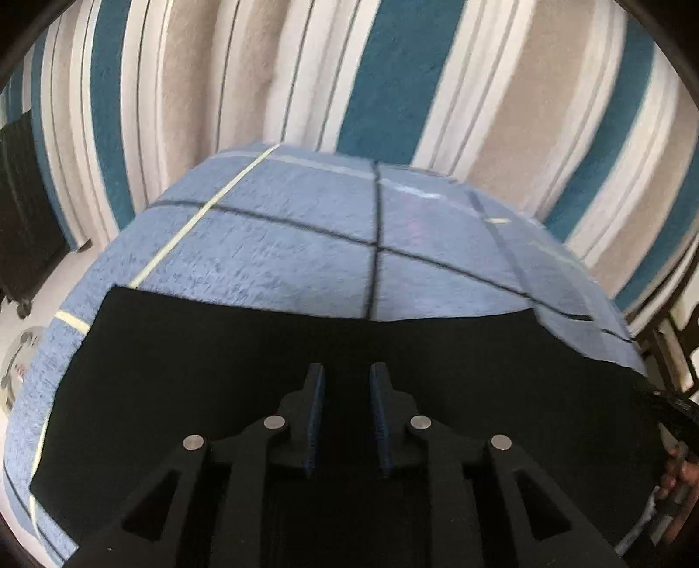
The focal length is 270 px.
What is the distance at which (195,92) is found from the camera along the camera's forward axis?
34.5 cm

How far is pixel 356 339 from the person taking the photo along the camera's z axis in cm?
16.4

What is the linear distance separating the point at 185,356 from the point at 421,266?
0.201 meters

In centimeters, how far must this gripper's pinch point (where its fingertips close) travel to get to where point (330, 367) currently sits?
1.8

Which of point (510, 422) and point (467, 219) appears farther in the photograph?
point (467, 219)

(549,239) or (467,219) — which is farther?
(549,239)

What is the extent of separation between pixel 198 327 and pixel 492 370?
0.201m

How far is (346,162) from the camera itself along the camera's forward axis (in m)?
0.372

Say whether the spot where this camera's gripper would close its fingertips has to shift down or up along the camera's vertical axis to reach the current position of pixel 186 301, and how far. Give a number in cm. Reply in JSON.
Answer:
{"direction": "up", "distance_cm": 3.2}

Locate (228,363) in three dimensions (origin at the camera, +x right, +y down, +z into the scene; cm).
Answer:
(-6.4, 3.7, 13.5)

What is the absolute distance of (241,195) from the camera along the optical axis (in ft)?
0.837

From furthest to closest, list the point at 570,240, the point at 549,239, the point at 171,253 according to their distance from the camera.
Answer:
the point at 570,240, the point at 549,239, the point at 171,253

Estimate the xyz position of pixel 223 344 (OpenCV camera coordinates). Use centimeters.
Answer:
(-7.0, 2.8, 14.2)

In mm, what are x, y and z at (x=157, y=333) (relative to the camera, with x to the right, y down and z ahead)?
(-115, 22, 134)

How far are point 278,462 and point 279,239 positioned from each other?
0.187 meters

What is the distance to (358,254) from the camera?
227mm

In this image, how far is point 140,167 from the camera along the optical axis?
0.449 meters

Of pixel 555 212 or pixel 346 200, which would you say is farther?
pixel 555 212

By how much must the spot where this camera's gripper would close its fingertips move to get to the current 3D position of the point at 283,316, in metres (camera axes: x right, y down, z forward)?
(-0.038, -0.022, 0.033)

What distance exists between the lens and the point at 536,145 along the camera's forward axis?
340 mm

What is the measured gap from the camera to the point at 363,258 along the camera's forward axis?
22.6cm

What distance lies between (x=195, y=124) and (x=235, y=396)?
0.551 meters

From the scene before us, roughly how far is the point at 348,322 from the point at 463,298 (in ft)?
0.379

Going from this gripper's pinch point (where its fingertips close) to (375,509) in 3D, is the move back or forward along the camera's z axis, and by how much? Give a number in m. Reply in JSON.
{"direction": "back", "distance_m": 0.035}

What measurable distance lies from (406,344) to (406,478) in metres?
0.108

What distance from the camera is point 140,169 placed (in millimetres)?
453

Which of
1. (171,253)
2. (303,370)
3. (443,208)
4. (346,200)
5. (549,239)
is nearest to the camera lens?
(303,370)
